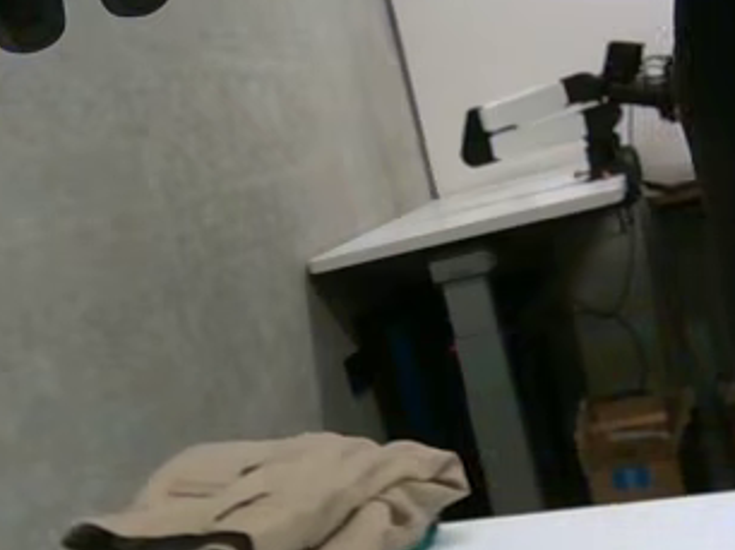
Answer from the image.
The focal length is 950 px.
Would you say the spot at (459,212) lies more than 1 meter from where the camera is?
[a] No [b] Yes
b

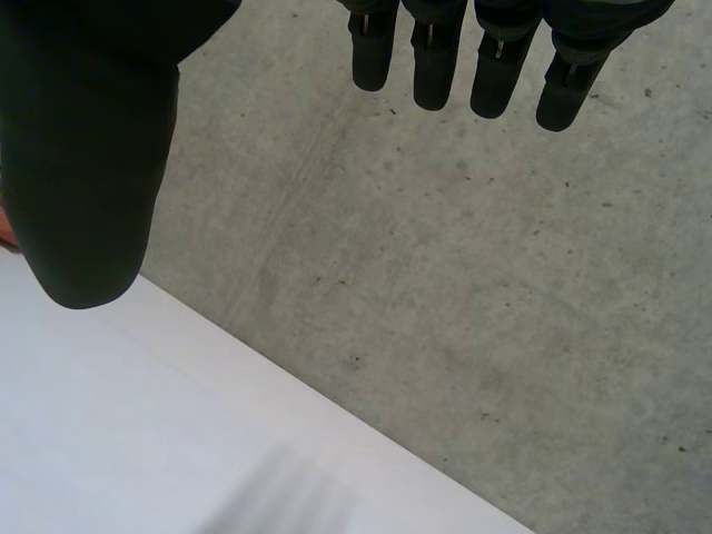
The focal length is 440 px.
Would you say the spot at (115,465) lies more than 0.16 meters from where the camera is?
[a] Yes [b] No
a

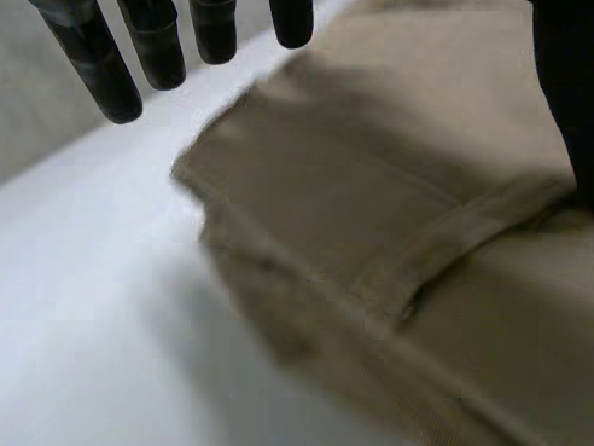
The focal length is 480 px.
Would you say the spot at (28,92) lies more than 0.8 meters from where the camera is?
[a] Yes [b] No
b

